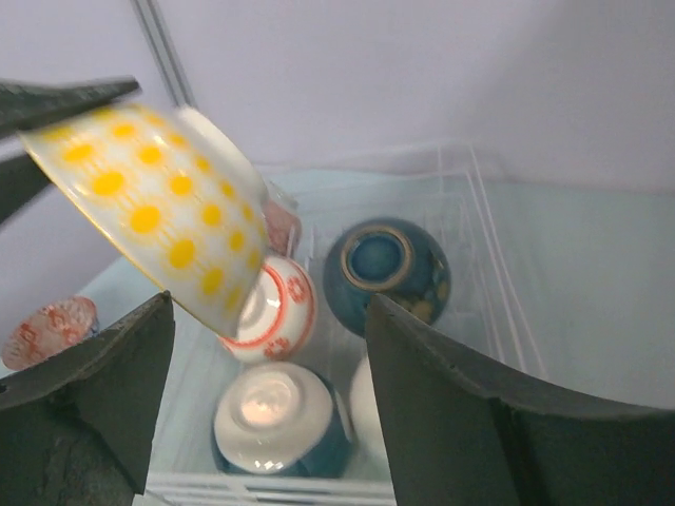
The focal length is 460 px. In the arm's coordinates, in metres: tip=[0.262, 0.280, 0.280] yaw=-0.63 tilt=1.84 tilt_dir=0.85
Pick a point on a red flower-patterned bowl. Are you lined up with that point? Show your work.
Red flower-patterned bowl: pixel (276, 322)
Where the gripper would land if lowered vertically: below the image
Offset right in the image ≈ -0.048 m
Offset up in the image ≈ 0.189 m
Image right, in the arm's axes = (cos(yaw), sin(yaw)) = (cos(-0.63), sin(-0.63)) = (0.808, -0.589)
Image up, in the arm's axes = (-sin(yaw), cos(yaw)) = (0.589, 0.808)
Move = offset right × image right + offset up × image up = -0.048 × (0.808, -0.589) + 0.189 × (0.589, 0.808) = (0.073, 0.181) m
Target = tip + move = (0.262, 0.280) + (0.073, 0.181) = (0.335, 0.461) m
Length of the move = √(0.073² + 0.181²) = 0.195 m
Lined up (within 0.02 m)? 0.195 ≥ 0.02, so no
